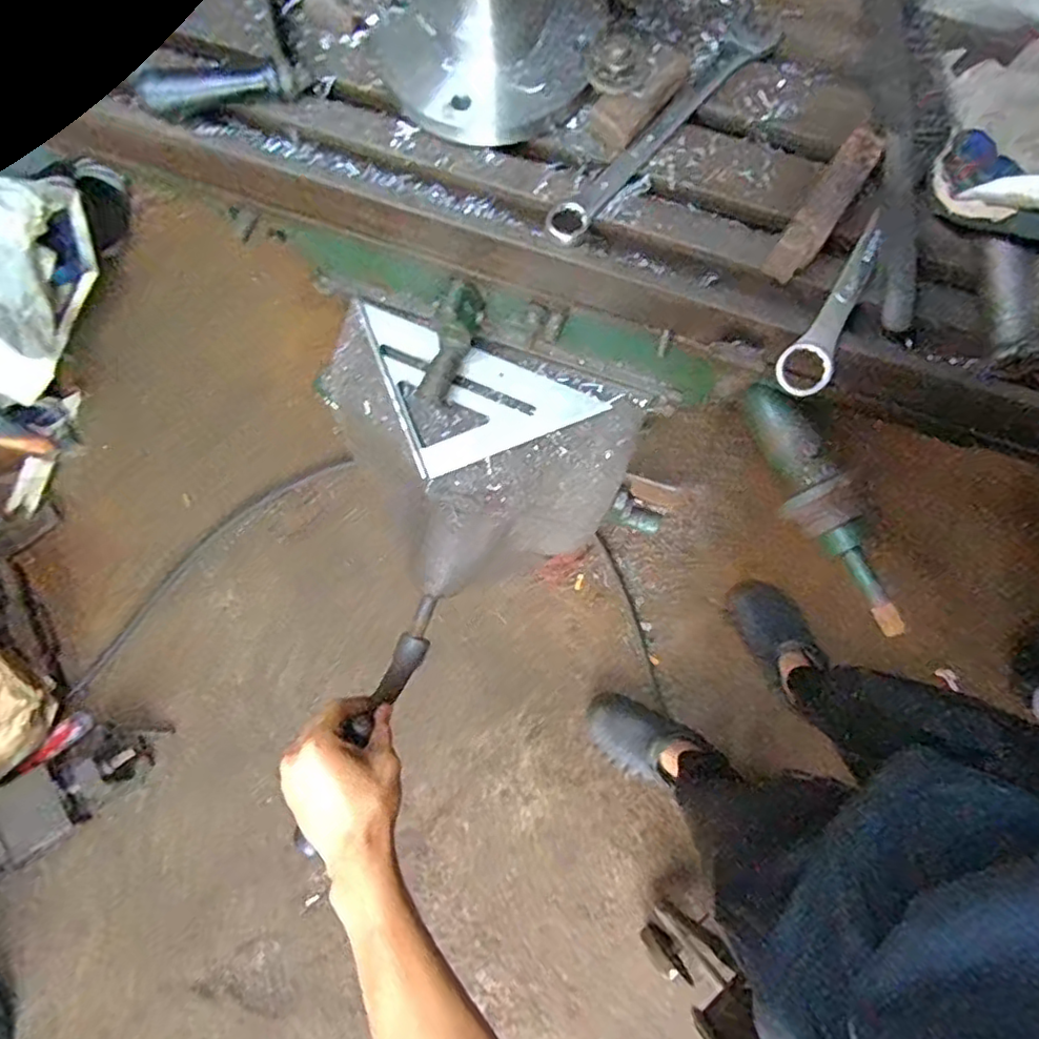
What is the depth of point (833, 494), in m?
0.494
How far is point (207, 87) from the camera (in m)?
0.439
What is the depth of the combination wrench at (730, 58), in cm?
45.1
